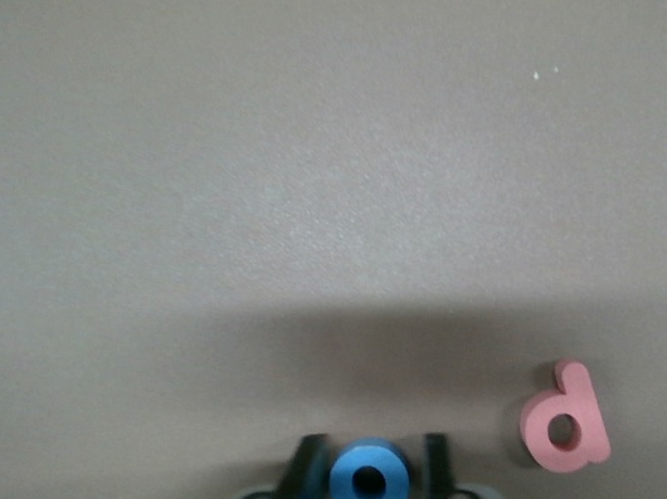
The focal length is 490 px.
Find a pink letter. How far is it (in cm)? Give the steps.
Location: (574, 401)
Edges: (521, 429), (598, 406)
Size in pixels = sqrt((598 - 521)**2 + (429 - 406)**2) = 80 px
True size ~ 2.6 cm
Distance from the camera = focal length * true size / size in pixels = 490 * 2.6 / 80 = 15.9 cm
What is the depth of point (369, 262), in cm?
15.9
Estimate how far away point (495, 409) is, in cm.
15.9
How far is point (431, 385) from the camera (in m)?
0.159
